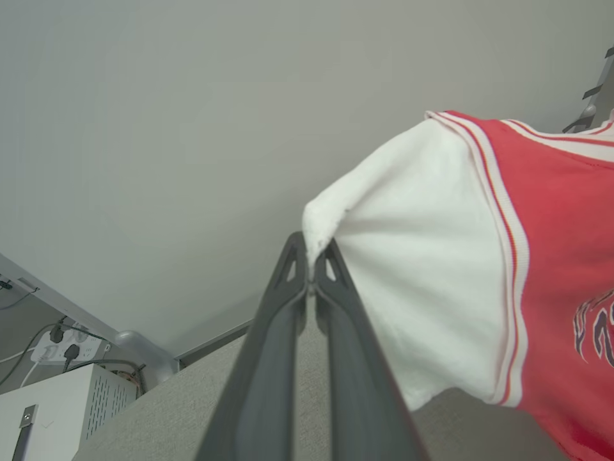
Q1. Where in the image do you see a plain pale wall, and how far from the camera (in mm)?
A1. <146, 129>, 362 mm

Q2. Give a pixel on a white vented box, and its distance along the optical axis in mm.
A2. <62, 409>, 589 mm

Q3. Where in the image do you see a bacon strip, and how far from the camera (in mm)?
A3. not found

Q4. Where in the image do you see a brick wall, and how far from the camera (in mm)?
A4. brick wall not visible

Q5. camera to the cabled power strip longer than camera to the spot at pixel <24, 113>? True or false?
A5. true

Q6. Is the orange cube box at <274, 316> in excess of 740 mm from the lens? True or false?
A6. orange cube box not visible

